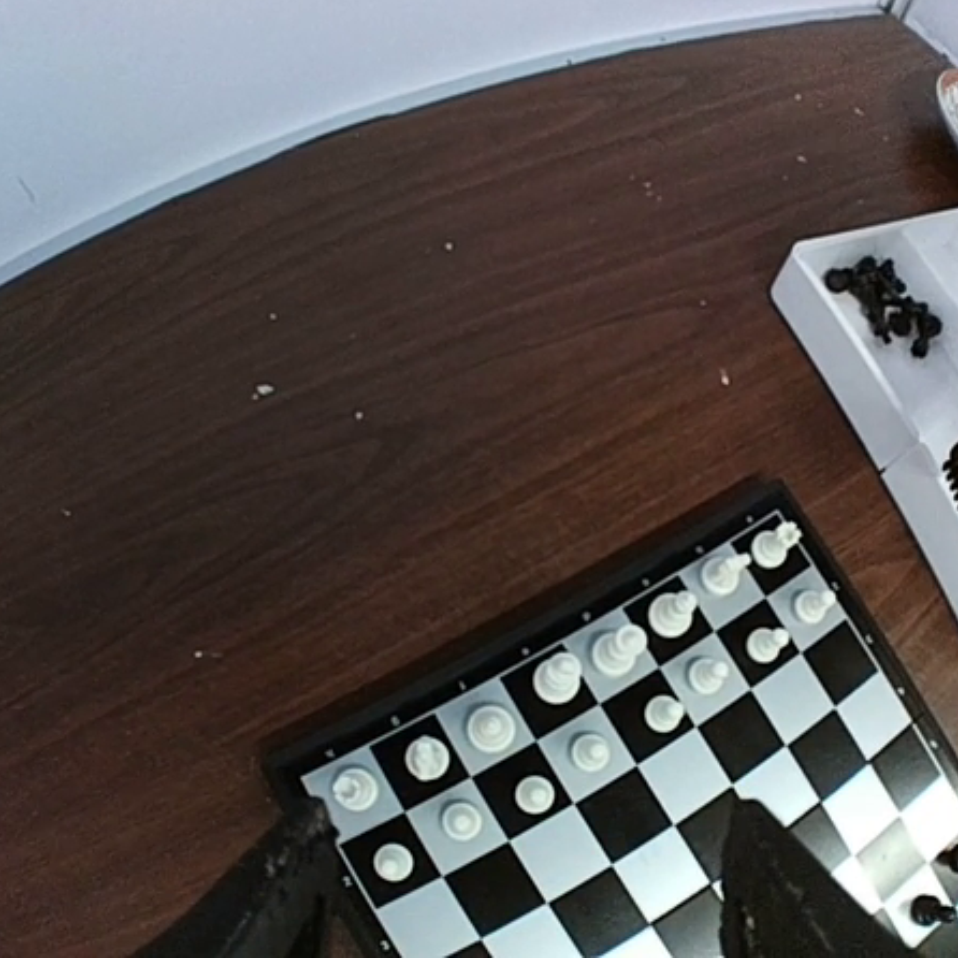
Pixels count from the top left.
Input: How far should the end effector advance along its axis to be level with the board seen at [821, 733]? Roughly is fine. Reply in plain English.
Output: Counting only the direction the gripper points, the board seen at [821, 733] is ahead of the jaw tips by 16 centimeters.
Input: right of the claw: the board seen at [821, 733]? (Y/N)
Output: Y.
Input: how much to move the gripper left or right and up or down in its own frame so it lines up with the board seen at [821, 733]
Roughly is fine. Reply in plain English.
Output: To center the board seen at [821, 733] on the tool axis, the gripper moves 13 centimeters right and 15 centimeters down.
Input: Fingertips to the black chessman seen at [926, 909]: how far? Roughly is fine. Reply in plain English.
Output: The gap from the gripper tips to the black chessman seen at [926, 909] is around 30 centimeters.
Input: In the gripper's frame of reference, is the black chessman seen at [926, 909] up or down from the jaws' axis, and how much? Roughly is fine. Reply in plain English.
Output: The up/down offset of the black chessman seen at [926, 909] from the tool axis, in the end effector's frame, is 21 centimeters down.
